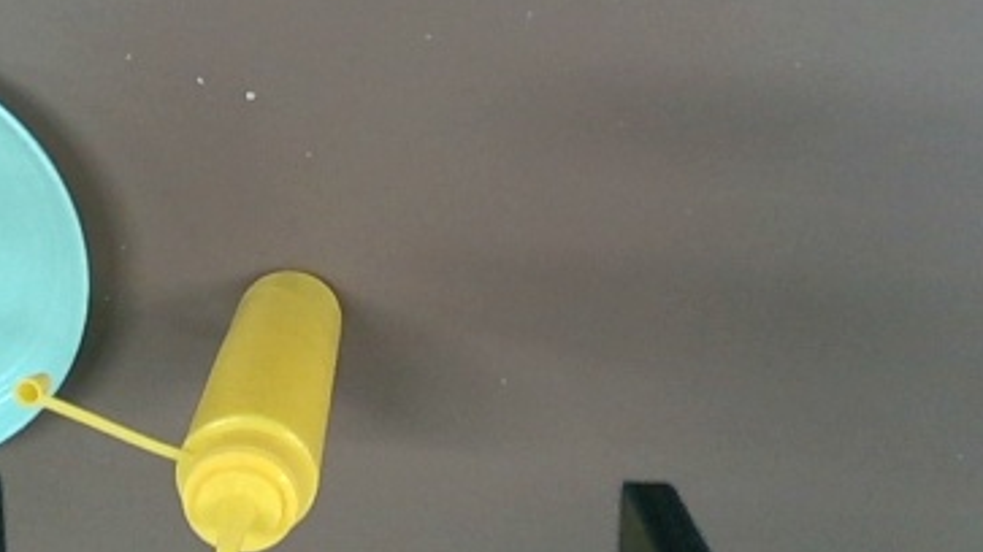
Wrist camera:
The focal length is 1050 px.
L/R offset from the fingertips to the yellow mustard bottle @ (x=250, y=464) (cm; count right as positive): -3.3
camera-to-yellow mustard bottle @ (x=250, y=464) distance (cm): 34.0
